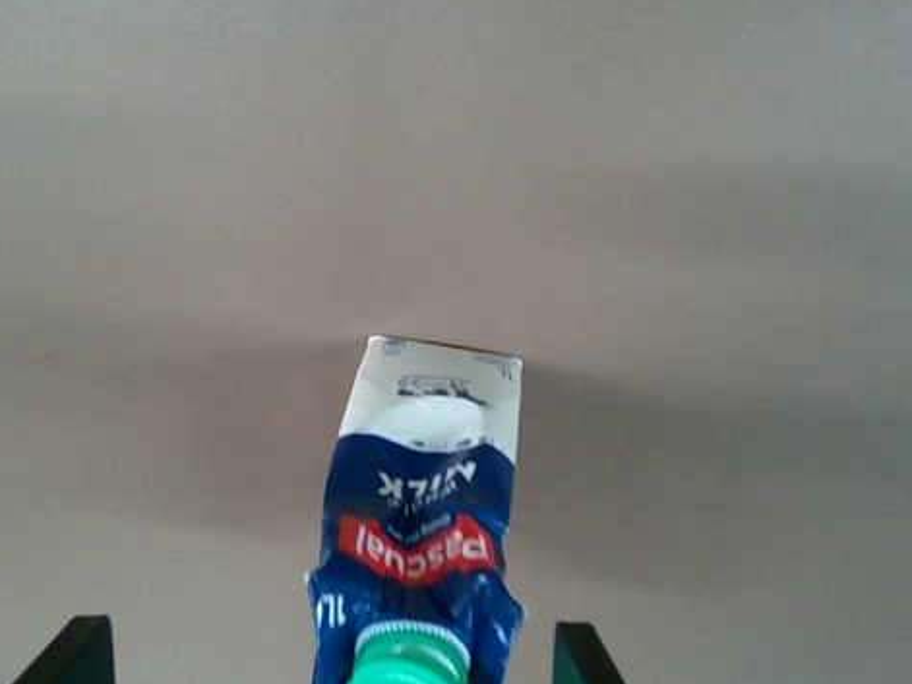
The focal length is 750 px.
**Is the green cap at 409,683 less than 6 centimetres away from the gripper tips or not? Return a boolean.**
True

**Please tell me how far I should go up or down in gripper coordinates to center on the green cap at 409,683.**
Down: 2.2 centimetres

